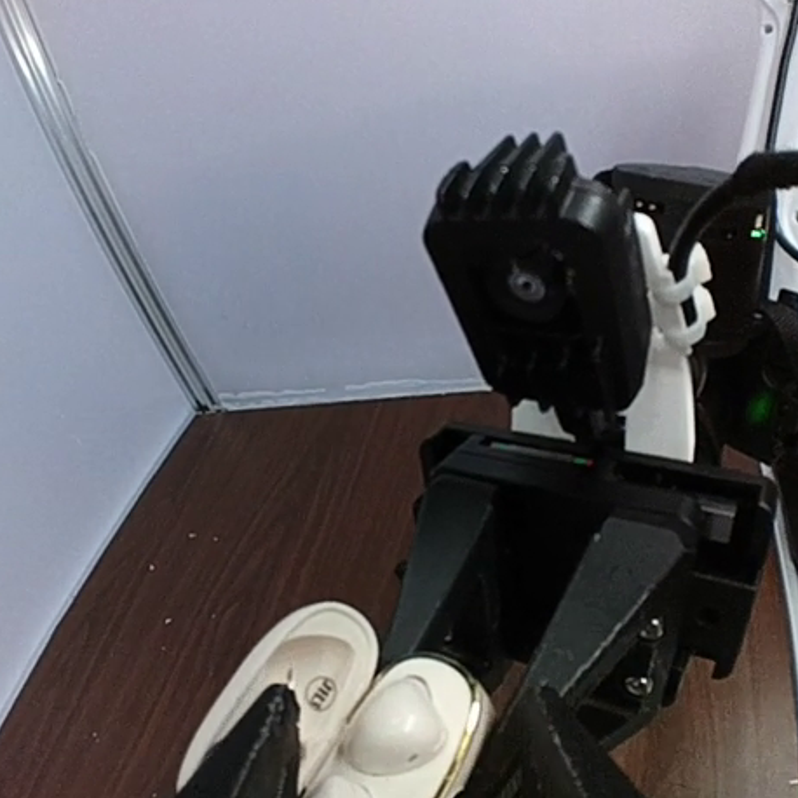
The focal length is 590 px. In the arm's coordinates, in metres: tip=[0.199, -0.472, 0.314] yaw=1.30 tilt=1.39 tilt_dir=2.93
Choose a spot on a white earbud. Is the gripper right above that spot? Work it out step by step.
White earbud: at (398, 734)
Spot straight below the gripper: (409, 715)
Gap right in the image ≈ 0.000 m
Gap up in the image ≈ -0.006 m
Image right, in the arm's axes = (cos(yaw), sin(yaw)) = (cos(1.30), sin(1.30)) = (0.267, 0.964)
Image up, in the arm's axes = (-sin(yaw), cos(yaw)) = (-0.964, 0.267)
Move = gap right × image right + gap up × image up = 0.000 × (0.267, 0.964) + (-0.006) × (-0.964, 0.267) = (0.006, -0.002) m
Target = tip + move = (0.199, -0.472) + (0.006, -0.002) = (0.205, -0.474) m
Length of the move = √(0.006² + (-0.002)²) = 0.006 m
Lined up (within 0.02 m)? 0.006 < 0.02, so yes
